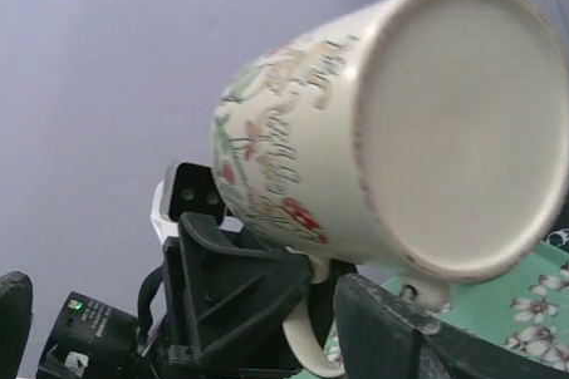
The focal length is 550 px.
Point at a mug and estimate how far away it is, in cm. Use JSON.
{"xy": [395, 126], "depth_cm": 17.0}
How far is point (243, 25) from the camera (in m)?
0.664
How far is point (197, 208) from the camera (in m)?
0.368
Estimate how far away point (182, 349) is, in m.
0.282
